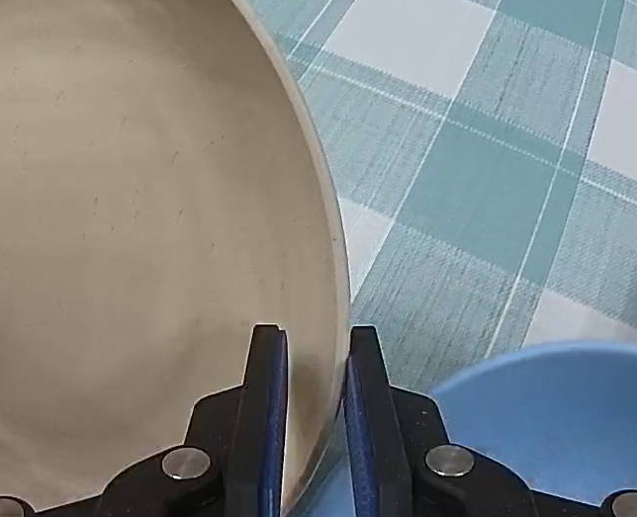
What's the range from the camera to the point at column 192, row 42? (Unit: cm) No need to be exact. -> 12 centimetres.
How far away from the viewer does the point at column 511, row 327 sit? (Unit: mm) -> 251 millimetres.
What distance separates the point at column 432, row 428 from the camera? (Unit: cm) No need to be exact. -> 9 centimetres.
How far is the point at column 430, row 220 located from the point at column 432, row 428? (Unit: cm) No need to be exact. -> 19 centimetres.
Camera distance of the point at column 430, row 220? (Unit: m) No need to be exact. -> 0.27 metres.
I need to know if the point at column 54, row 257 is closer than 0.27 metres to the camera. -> Yes.
